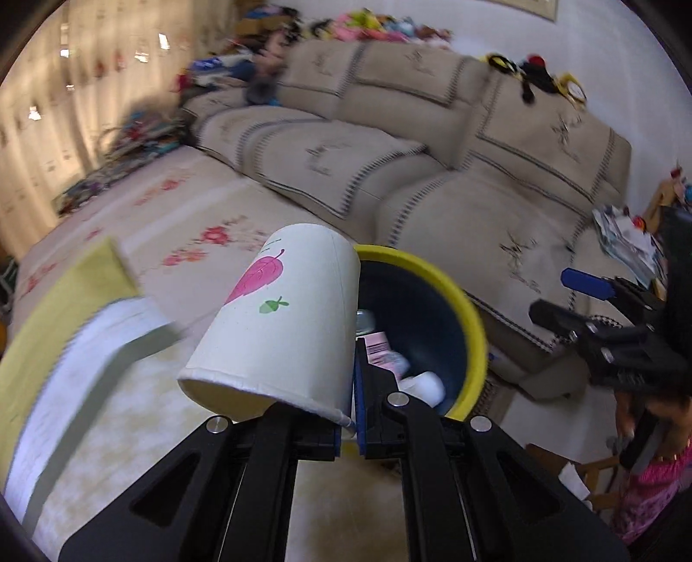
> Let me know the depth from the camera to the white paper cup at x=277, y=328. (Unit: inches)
3.2 in
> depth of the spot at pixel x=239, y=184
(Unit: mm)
1269 mm
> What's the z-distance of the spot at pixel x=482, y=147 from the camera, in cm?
93.5 cm
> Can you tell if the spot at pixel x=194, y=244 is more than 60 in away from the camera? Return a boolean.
false
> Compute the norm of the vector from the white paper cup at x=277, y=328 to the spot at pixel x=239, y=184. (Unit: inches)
55.7 in
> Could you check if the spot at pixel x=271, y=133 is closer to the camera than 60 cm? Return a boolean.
false
